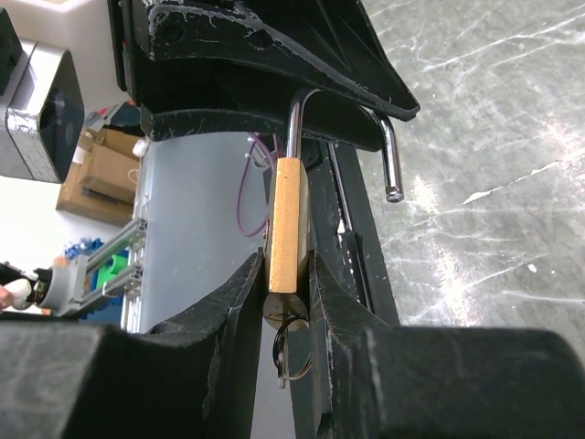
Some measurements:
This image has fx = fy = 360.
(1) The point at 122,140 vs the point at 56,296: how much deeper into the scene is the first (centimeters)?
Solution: Roughly 142.4cm.
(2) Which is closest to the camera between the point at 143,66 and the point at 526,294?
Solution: Pretty sure it's the point at 143,66.
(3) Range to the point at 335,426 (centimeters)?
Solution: 2.8cm or so.
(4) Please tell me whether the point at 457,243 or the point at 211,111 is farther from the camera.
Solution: The point at 457,243 is the farther one.
